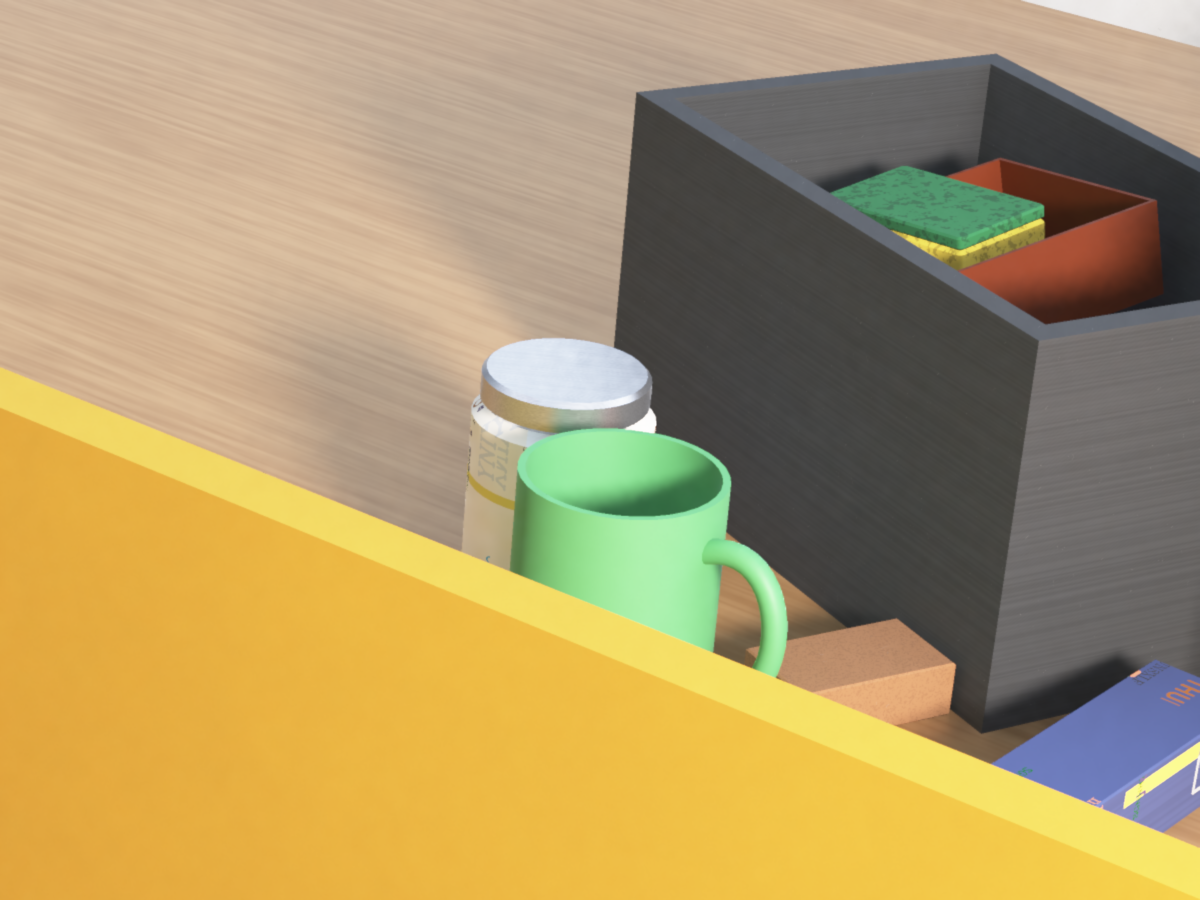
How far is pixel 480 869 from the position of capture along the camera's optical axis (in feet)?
2.806

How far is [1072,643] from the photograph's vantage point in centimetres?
130.3

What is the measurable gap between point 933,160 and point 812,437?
0.227 metres

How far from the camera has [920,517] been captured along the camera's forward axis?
1312 millimetres

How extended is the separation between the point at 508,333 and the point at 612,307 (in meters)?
0.069

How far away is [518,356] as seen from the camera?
1348 mm

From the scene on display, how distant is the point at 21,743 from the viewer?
95.1cm

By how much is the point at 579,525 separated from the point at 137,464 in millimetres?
355

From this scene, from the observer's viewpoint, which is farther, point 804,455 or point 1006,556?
point 804,455

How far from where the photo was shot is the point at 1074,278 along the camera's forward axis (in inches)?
54.96

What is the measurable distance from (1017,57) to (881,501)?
0.853m

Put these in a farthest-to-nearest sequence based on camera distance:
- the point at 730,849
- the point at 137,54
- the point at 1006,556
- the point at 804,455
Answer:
the point at 137,54, the point at 804,455, the point at 1006,556, the point at 730,849

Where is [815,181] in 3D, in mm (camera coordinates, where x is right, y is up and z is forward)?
(100, 125, 1515)

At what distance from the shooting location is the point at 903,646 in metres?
1.309

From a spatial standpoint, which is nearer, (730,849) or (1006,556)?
(730,849)

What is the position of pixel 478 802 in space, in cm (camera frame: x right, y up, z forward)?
(-3.2, -9.2, 84.8)

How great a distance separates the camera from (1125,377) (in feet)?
4.126

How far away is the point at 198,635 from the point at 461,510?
555 mm

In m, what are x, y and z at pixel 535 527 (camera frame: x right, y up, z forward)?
(-0.024, -0.029, 1.235)

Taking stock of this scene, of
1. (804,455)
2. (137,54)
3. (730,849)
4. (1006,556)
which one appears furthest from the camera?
(137,54)

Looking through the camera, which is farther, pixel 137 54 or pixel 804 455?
pixel 137 54

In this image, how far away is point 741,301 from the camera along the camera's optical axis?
1.407 metres

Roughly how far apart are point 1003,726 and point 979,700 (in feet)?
0.055
